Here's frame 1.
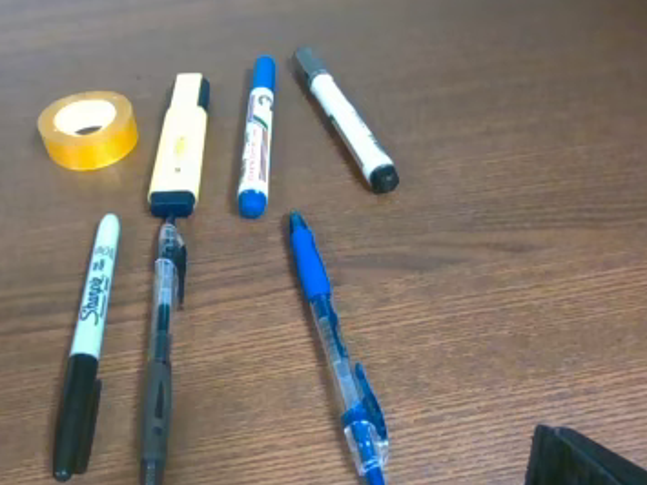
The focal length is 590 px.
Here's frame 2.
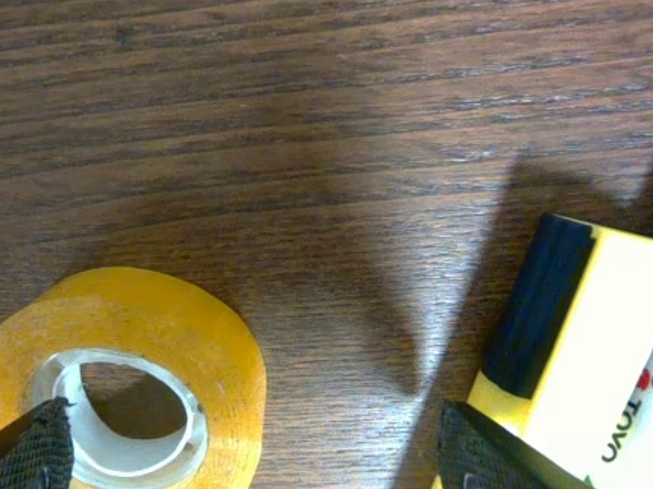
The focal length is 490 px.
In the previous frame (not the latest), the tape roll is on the left.
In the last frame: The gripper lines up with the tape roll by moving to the left.
